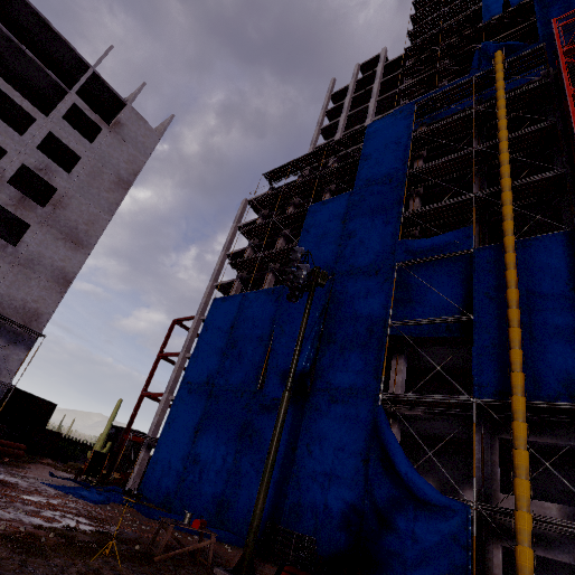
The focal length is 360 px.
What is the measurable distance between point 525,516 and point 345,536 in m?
6.86

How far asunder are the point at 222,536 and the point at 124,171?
105ft

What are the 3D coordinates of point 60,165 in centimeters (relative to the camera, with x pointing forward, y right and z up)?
(3345, -2146, 1149)

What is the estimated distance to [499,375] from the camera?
49.4ft

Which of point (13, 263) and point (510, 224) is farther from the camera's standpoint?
point (13, 263)

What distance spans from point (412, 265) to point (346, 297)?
4141 mm

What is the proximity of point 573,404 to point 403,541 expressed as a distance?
799cm

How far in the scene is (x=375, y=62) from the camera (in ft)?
178

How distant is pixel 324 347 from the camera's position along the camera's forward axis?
823 inches

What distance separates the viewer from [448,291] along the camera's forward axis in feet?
62.8

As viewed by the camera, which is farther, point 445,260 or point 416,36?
point 416,36

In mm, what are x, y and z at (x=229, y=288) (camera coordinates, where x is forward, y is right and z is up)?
(35841, -5860, -160)

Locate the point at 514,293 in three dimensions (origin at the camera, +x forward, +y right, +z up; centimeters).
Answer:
(1617, 975, -34)

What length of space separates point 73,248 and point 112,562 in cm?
2750

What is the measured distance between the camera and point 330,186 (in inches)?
1317

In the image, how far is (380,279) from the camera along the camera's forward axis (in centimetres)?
2151

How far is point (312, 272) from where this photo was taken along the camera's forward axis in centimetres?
1456

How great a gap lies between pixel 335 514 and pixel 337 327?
31.9 feet

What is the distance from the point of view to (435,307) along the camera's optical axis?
1905 cm

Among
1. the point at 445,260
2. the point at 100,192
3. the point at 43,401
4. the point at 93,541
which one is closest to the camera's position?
the point at 93,541

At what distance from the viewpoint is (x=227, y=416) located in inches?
868

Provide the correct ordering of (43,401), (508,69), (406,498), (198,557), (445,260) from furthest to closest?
(43,401) > (508,69) > (445,260) > (406,498) > (198,557)

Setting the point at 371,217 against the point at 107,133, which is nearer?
the point at 371,217
